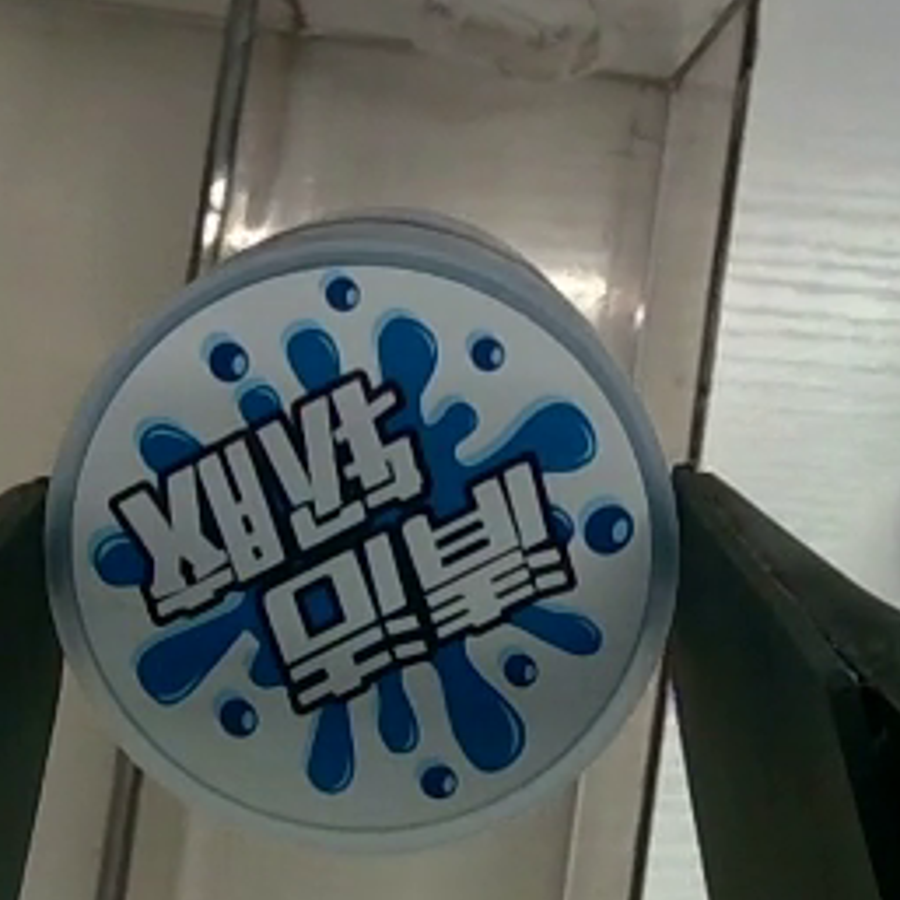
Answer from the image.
**How much is the width of the round blue-white roll? In cm, please. A rough figure will do.**
Around 6 cm, I'd say.

**Tell me the distance from the viewpoint to the round blue-white roll. In cm, please. A rough figure will do.**
The depth is 14 cm.

